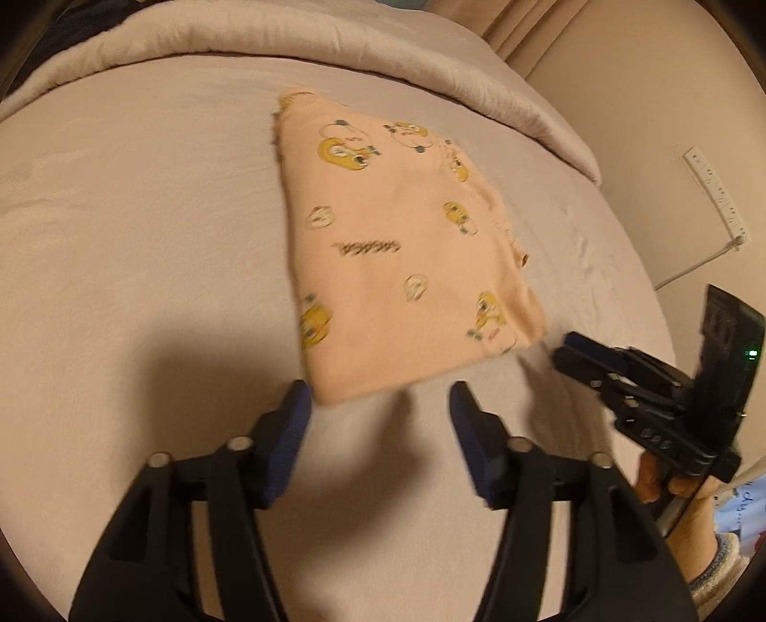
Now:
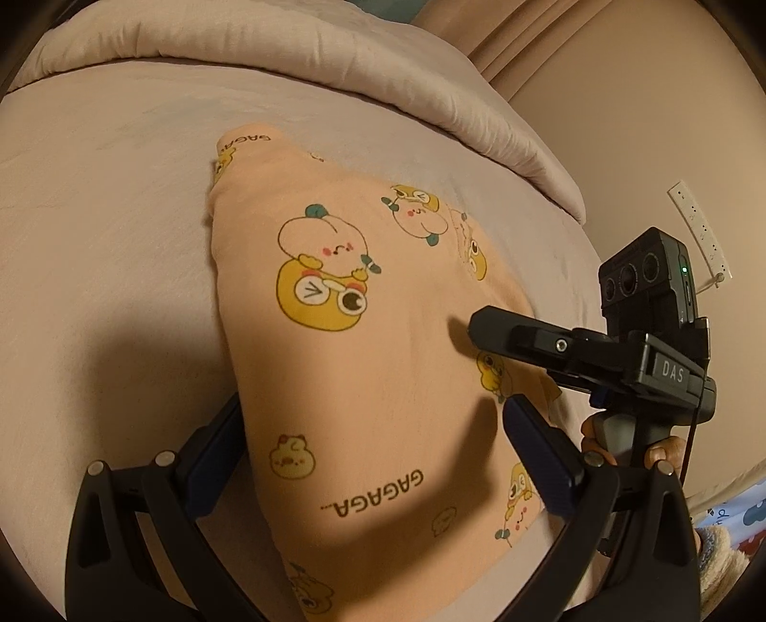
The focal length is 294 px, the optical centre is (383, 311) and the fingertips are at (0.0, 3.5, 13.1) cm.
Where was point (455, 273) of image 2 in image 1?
[437, 172]
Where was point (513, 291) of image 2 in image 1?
[489, 191]
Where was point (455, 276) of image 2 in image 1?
[437, 173]
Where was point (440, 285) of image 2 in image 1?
[424, 175]
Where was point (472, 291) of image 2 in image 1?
[452, 186]
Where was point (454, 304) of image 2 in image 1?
[434, 189]
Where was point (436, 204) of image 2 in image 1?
[425, 132]
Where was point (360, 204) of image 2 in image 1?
[369, 125]
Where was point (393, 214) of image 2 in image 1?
[391, 133]
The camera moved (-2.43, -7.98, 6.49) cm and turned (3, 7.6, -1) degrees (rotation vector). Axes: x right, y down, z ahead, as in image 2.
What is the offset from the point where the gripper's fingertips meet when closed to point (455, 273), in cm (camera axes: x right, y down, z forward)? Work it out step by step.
Same point in image 1: (437, 172)
Lens distortion: too large to triangulate
Estimated depth ≈ 15.7 cm
Right of the camera = (x - centre x) · depth / focal length = (455 - 383) · 15.7 / 294 = 3.8 cm
Down from the camera = (y - centre y) · depth / focal length = (273 - 311) · 15.7 / 294 = -2.0 cm
From the fingertips = (right, down, depth) - fingertips = (3.8, -2.0, 15.7) - (0.0, 3.5, 13.1) = (3.8, -5.5, 2.6) cm
If I closed now, would that point be between the fingertips? no
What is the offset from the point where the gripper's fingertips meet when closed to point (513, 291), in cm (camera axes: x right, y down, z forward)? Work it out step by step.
Same point in image 1: (489, 191)
Lens distortion: too large to triangulate
Estimated depth ≈ 19.7 cm
Right of the camera ≈ 9.4 cm
Down from the camera ≈ -1.4 cm
From the fingertips = (right, down, depth) - fingertips = (9.4, -1.4, 19.7) - (0.0, 3.5, 13.1) = (9.4, -4.9, 6.6) cm
If I closed now, would that point be between the fingertips? no
